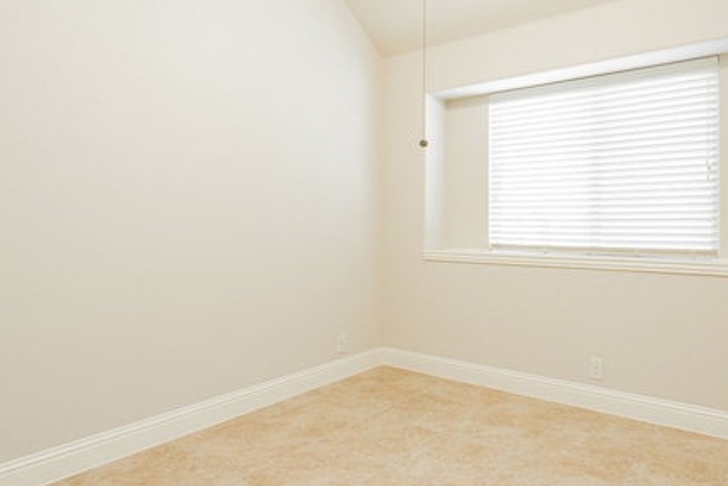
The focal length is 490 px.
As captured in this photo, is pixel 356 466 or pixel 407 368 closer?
pixel 356 466

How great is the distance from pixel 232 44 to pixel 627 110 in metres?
2.43

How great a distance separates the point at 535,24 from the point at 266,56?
1.72 meters

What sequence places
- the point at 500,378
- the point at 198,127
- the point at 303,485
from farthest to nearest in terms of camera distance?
the point at 500,378, the point at 198,127, the point at 303,485

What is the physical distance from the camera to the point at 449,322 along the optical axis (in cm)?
356

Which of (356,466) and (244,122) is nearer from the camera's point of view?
(356,466)

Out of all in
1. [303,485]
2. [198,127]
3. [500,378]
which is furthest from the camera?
[500,378]

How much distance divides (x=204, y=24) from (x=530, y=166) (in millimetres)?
2255

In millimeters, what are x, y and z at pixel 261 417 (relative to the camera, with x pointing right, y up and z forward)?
(-565, -992, 2954)

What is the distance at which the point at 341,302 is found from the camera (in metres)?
3.62

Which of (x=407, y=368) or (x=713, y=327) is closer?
(x=713, y=327)

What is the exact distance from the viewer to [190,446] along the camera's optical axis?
8.58 feet

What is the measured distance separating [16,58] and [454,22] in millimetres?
2446

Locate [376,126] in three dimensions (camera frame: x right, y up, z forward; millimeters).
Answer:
(118, 929, 3858)

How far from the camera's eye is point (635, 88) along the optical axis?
286 centimetres

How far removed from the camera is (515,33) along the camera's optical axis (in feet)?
10.2

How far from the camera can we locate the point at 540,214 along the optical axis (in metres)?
3.36

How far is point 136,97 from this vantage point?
2.51 metres

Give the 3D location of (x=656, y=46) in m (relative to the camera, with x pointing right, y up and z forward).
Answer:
(1.62, 1.09, 2.50)

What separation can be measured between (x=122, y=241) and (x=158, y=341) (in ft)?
1.77

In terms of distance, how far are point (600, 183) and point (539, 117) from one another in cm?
65

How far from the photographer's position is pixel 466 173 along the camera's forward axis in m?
3.76

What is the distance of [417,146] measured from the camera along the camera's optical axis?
369 centimetres
